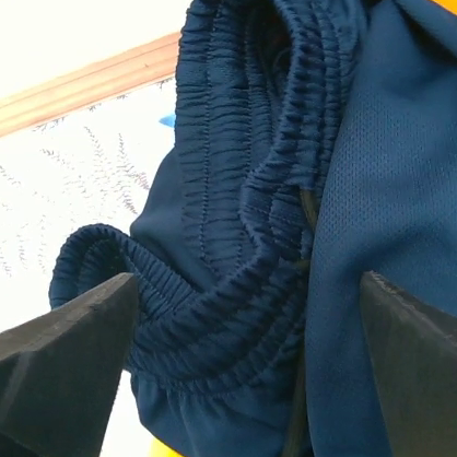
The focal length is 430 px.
<question>Along the viewing direction, how far away is the fabric located at (x=437, y=133) (centimeters)?</question>
<answer>14.7</answer>
<question>Where does the fabric located at (x=437, y=133) sit, left or right, with respect to the gripper?</question>
<answer>right</answer>
